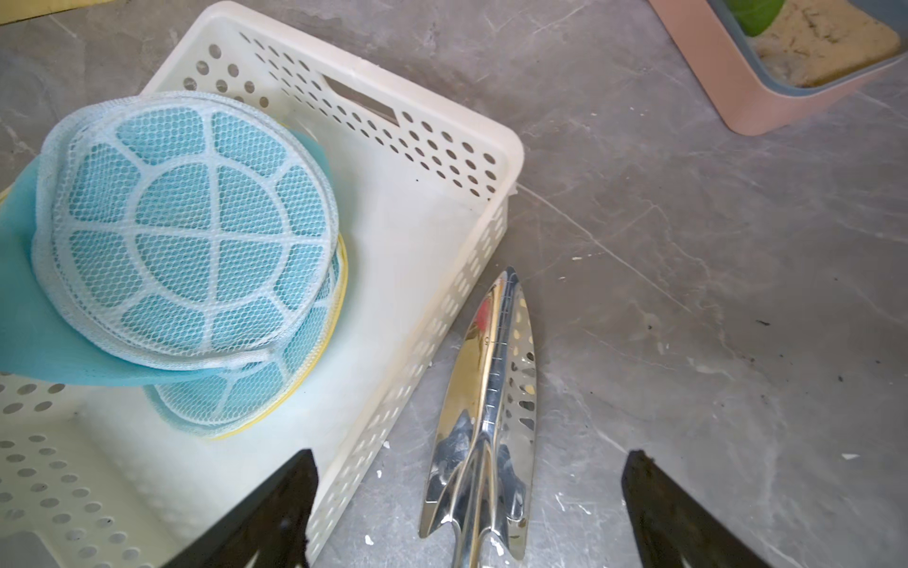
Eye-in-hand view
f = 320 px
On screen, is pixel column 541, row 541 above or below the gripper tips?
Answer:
Below.
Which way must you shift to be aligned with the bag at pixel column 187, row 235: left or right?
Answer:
Left.
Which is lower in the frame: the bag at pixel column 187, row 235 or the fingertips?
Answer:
The fingertips.
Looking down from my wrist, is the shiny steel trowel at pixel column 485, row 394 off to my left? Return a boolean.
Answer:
False
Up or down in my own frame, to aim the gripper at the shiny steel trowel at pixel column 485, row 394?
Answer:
Down.
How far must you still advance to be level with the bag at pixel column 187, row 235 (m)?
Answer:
0.145 meters.
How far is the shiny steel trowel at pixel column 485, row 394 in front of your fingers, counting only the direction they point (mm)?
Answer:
94 millimeters.
